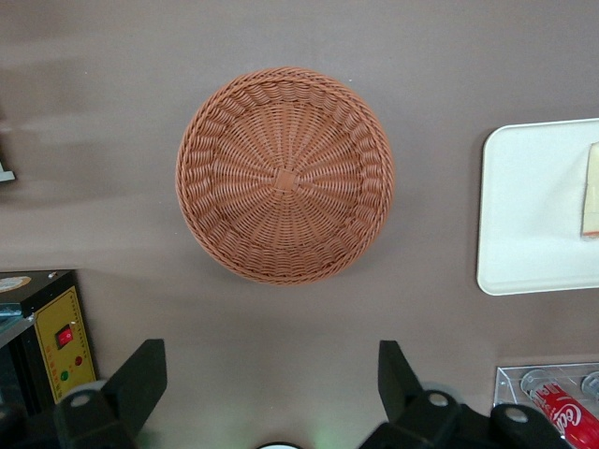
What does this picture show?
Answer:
Seen from above between two black gripper fingers, a grey surface holds a round woven basket, a white tray with a pale item on it, a black and yellow machine, and a red bottle in a clear container.
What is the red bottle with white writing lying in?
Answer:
A clear plastic container
Is the basket at (284, 176) less than 40 cm from the camera? Return JSON.
Answer:
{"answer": false}
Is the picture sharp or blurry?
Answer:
The picture is mostly sharp, with soft, even lighting.
What's the distance between the basket at (284, 176) and pixel (243, 105)? [cm] Return JSON.
Answer:
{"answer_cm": 11.1}
Find the depth of pixel (156, 297). [cm] Return JSON.
Answer:
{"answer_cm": 58.8}
Estimate the distance from the camera to pixel (194, 305). [cm] Return JSON.
Answer:
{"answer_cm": 59.2}
